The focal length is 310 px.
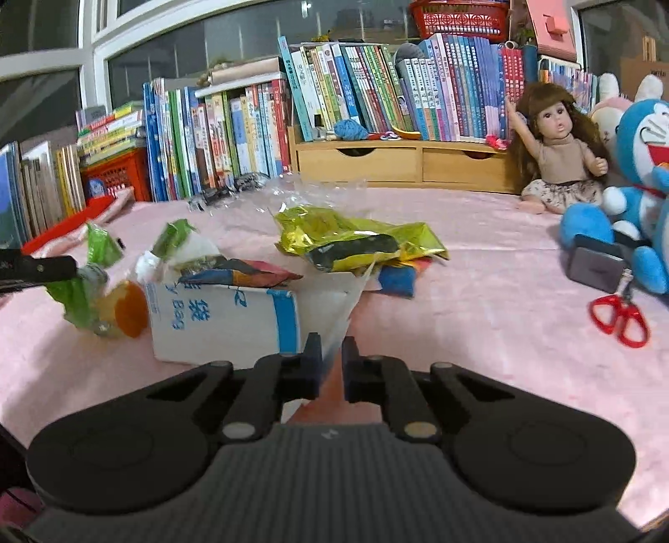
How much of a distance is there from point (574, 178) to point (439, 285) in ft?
1.208

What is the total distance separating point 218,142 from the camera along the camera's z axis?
625 mm

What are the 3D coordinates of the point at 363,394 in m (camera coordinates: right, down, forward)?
(0.010, 0.038, 0.086)

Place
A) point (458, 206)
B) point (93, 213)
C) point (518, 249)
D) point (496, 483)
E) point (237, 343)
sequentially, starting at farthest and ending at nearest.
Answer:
point (93, 213) → point (458, 206) → point (518, 249) → point (237, 343) → point (496, 483)

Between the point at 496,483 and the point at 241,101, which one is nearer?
the point at 496,483

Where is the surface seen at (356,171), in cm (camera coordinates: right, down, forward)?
(4.9, -18.5, 58.6)

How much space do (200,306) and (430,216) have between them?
338 mm

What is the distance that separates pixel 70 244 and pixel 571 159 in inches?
35.92

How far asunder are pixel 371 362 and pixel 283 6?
949 millimetres

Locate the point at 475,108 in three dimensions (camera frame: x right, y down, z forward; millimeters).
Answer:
(291, -320, 520)

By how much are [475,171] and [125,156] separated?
77.1 cm

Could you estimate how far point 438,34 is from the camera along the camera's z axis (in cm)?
45.4

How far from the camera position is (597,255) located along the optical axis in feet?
0.761

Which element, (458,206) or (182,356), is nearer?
(182,356)

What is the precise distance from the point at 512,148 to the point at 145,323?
61.2cm

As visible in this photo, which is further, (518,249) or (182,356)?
(518,249)

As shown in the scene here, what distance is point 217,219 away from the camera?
47.5 centimetres

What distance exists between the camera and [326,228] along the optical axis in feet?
0.865

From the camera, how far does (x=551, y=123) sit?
373 millimetres

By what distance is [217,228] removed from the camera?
0.440 metres

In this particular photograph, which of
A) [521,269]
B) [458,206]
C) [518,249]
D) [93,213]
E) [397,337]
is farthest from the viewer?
[93,213]

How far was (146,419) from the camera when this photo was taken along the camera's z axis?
5.3 cm

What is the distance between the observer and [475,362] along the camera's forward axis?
187 mm
